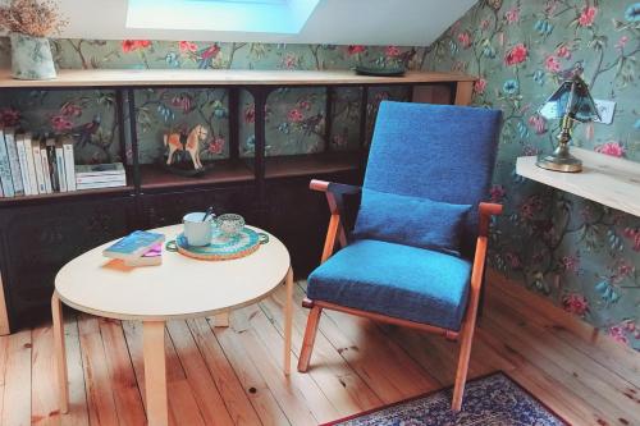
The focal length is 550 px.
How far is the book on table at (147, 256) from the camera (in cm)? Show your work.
Edge pixels: (128, 265), (162, 246)
Physical span: about 12.5 cm
Apparent span = sqrt((162 - 128)^2 + (265 - 246)^2) = 39 px
Depth = focal length * physical span / apparent span = 550 * 12.5 / 39 = 176.3 cm
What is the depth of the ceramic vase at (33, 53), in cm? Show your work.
Edge pixels: (11, 56), (53, 56)
Physical span: about 14.8 cm
Apparent span = 53 - 11 = 42 px
Depth = focal length * physical span / apparent span = 550 * 14.8 / 42 = 193.8 cm
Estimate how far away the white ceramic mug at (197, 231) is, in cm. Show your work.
Edge pixels: (197, 211), (197, 246)
Physical span: about 11.8 cm
Apparent span = 246 - 211 = 35 px
Depth = focal length * physical span / apparent span = 550 * 11.8 / 35 = 185.4 cm
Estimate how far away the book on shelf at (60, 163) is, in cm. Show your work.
Edge pixels: (57, 140), (62, 192)
Physical span: about 19.8 cm
Apparent span = sqrt((62 - 57)^2 + (192 - 140)^2) = 52 px
Depth = focal length * physical span / apparent span = 550 * 19.8 / 52 = 209.4 cm
